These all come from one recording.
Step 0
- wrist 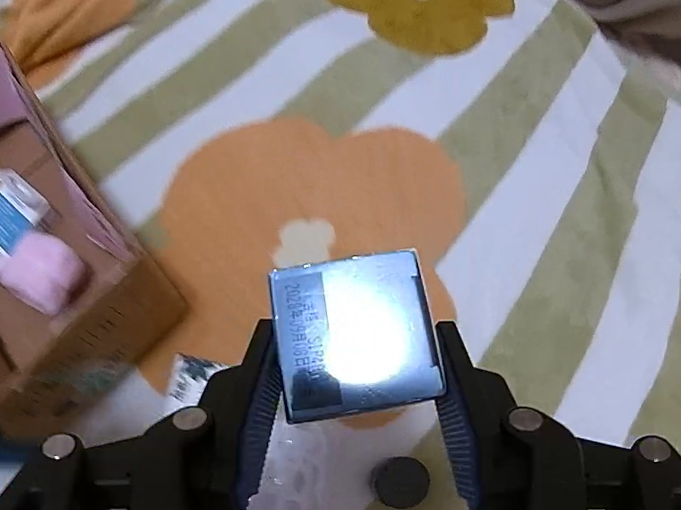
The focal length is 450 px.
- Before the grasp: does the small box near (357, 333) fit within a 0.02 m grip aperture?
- Nope.
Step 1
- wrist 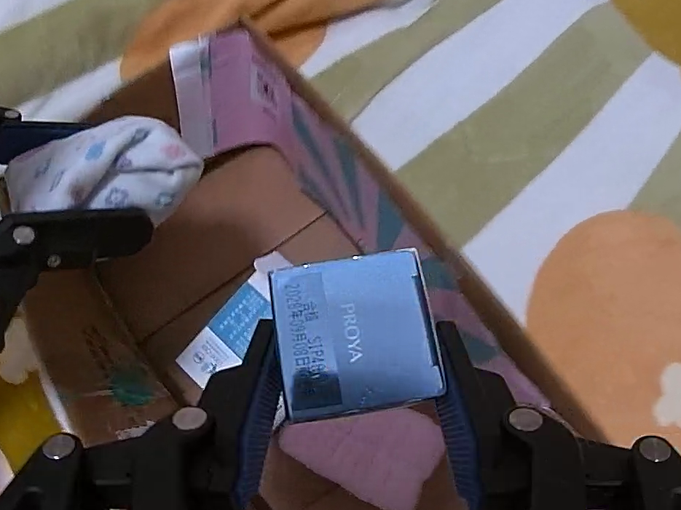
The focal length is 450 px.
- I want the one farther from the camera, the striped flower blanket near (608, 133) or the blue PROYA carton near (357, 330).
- The striped flower blanket.
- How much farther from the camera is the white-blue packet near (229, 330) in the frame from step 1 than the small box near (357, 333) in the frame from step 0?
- 0.133 m.
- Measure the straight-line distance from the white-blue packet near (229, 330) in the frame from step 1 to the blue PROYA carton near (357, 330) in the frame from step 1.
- 0.153 m.
